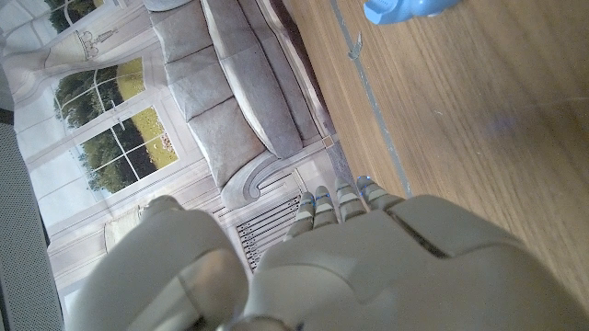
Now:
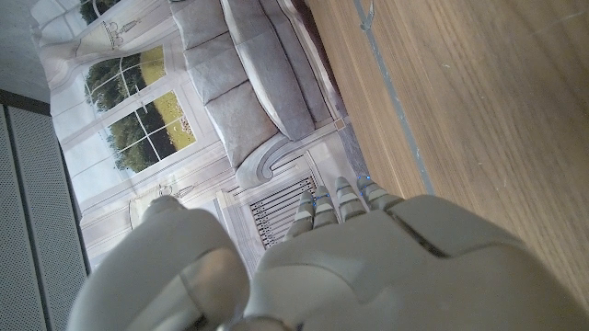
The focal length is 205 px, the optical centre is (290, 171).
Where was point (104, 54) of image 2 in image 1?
[76, 66]
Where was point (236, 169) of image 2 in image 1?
[221, 189]
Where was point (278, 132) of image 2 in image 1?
[265, 150]
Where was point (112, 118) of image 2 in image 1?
[85, 135]
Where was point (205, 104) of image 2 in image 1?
[188, 120]
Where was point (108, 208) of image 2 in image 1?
[79, 232]
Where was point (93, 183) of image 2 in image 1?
[63, 206]
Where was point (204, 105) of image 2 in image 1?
[187, 121]
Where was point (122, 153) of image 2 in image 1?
[97, 172]
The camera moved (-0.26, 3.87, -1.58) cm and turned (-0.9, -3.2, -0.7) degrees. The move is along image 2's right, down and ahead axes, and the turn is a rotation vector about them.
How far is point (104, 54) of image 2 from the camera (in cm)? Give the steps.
Match in image 1: (76, 66)
Lens distortion: small, but non-square pixels can throw off triangulation
Depth by eye ≈ 66.5 cm
